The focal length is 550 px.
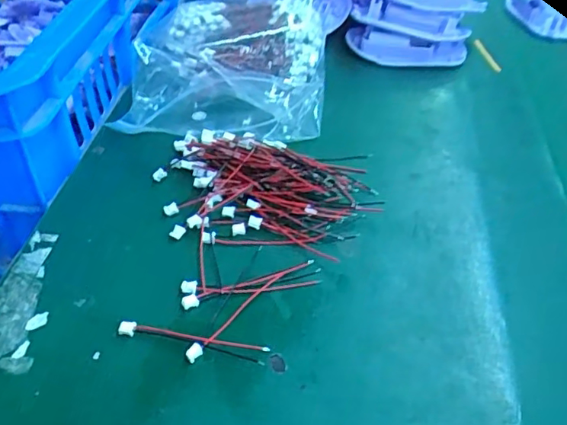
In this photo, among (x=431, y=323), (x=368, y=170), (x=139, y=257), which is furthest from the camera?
(x=368, y=170)

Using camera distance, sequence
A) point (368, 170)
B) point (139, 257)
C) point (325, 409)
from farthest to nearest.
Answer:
1. point (368, 170)
2. point (139, 257)
3. point (325, 409)

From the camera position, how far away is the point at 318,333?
0.26 m

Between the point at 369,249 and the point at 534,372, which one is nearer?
the point at 534,372

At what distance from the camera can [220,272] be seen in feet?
0.93

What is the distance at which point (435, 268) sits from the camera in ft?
0.95

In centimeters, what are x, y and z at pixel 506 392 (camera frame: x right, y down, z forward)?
(9.7, 7.8, 23.9)

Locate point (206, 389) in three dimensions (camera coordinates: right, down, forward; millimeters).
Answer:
(-33, 77, 240)

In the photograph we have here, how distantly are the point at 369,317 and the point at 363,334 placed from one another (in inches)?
0.40

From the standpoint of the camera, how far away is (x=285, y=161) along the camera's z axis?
32.8 centimetres

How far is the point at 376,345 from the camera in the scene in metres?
0.26

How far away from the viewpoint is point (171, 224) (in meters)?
0.31

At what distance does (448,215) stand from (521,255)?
4.5 cm

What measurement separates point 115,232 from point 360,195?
0.14 m

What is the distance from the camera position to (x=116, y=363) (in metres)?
0.25

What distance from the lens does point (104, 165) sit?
347 mm

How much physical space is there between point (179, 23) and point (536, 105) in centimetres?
26.9

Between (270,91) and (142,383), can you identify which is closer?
(142,383)

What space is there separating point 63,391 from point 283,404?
0.10 metres

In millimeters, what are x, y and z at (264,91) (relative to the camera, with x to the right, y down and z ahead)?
(-13, -82, 371)

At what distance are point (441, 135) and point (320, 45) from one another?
11.7 centimetres

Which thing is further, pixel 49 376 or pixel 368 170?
pixel 368 170

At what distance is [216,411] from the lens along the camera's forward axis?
0.23m
